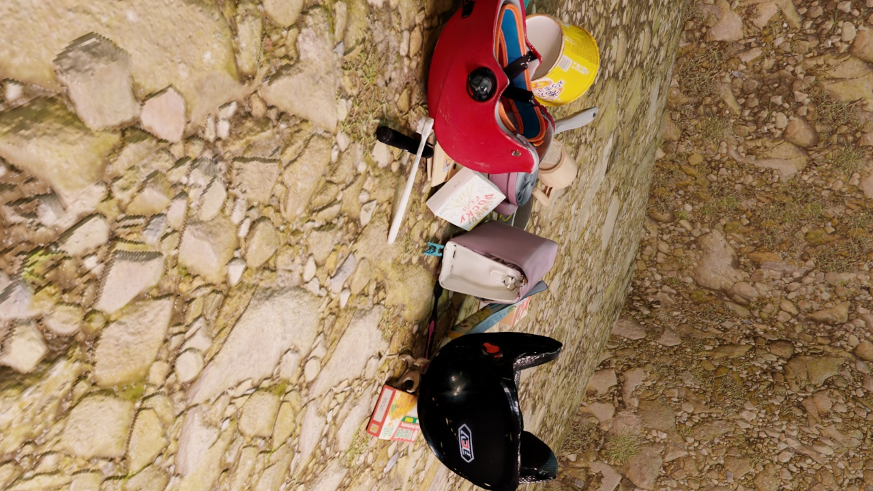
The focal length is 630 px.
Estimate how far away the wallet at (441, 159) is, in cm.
91.1
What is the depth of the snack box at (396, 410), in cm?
101.4
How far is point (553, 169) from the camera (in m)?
1.251
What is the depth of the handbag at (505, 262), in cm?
105.8
